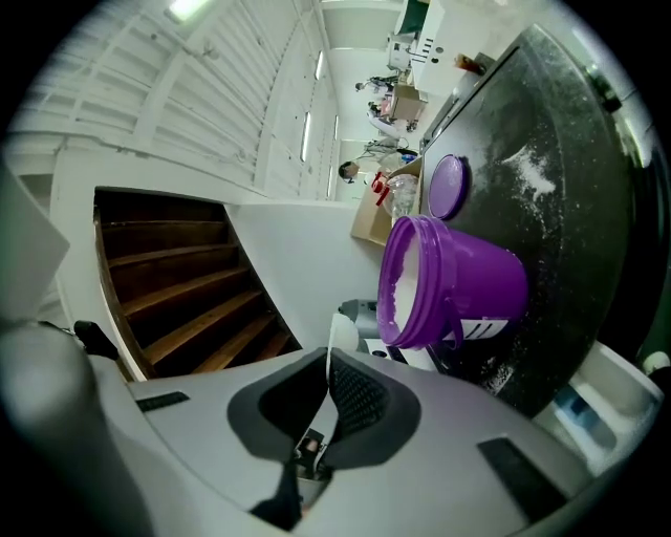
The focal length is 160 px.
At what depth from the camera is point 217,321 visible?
0.948 meters

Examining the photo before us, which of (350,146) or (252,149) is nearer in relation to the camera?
(252,149)

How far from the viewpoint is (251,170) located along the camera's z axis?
1860mm

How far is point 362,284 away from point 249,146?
7.607 ft

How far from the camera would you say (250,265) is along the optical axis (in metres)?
1.516

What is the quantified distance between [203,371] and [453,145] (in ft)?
4.871

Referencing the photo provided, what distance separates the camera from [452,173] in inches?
10.66

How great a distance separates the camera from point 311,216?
4.844ft

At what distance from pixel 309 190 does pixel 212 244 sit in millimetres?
3257

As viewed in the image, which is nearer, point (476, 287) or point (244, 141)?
point (476, 287)

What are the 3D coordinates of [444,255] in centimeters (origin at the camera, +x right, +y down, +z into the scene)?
(9.3, -1.4, 11.4)

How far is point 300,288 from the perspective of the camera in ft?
5.173

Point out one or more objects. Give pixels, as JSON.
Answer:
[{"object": "scoop handle", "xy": [329, 355]}]

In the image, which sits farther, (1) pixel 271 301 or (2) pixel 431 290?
(1) pixel 271 301

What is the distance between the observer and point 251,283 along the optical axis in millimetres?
1555

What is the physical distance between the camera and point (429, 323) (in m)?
0.122

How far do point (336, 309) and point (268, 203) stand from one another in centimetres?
129.6

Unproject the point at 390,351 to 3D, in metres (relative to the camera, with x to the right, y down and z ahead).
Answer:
(0.216, 0.290, 0.523)
